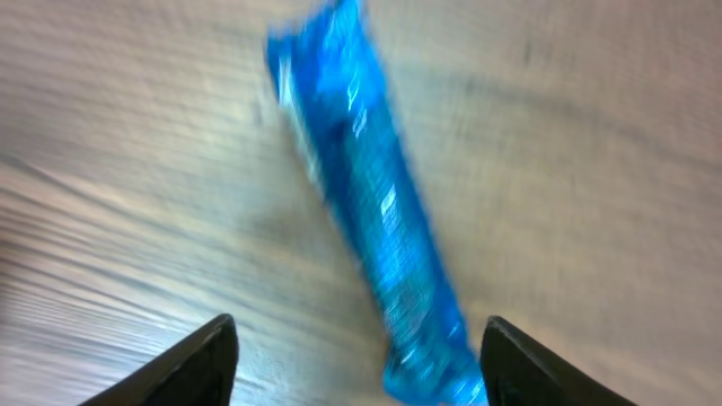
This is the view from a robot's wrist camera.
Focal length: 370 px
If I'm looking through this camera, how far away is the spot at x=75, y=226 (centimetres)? about 16.3 centimetres
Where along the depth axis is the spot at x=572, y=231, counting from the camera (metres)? about 0.197 metres
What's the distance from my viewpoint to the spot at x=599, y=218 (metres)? about 0.199 metres
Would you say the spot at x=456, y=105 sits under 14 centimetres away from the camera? no
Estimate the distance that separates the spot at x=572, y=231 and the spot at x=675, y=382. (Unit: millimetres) about 120 millimetres
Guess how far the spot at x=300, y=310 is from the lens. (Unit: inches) about 7.1 inches
